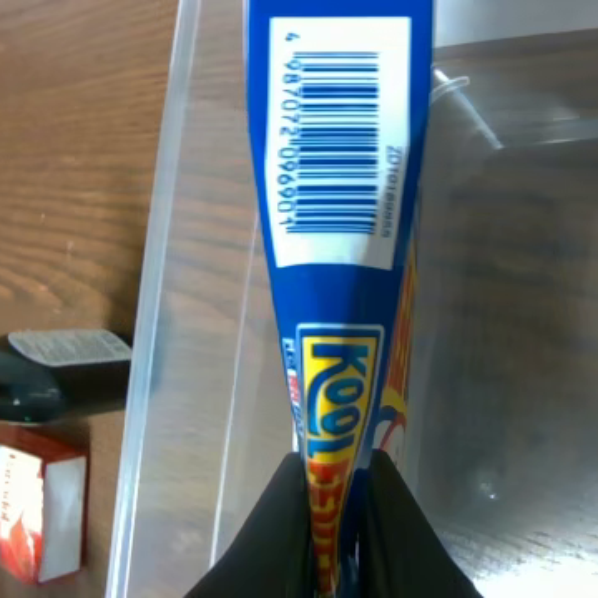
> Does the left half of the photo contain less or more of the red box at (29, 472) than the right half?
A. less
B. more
B. more
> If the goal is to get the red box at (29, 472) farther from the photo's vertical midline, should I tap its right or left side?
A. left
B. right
B. right
